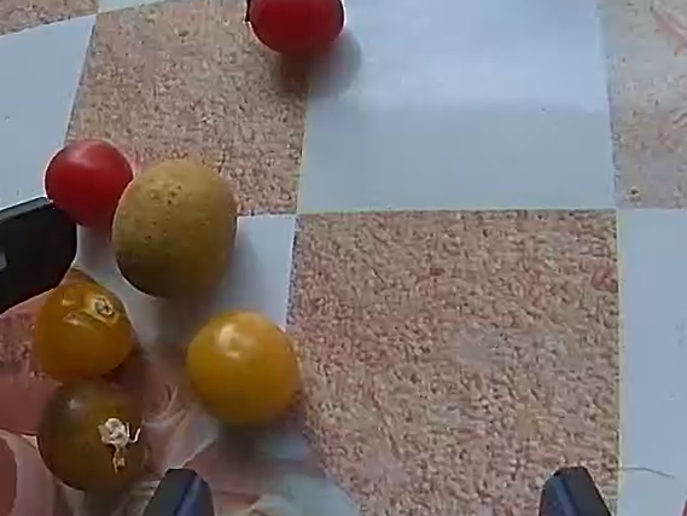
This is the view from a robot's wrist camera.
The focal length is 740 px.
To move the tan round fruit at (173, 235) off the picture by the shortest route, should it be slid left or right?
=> Left
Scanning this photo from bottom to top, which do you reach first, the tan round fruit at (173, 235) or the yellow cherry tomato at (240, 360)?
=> The yellow cherry tomato
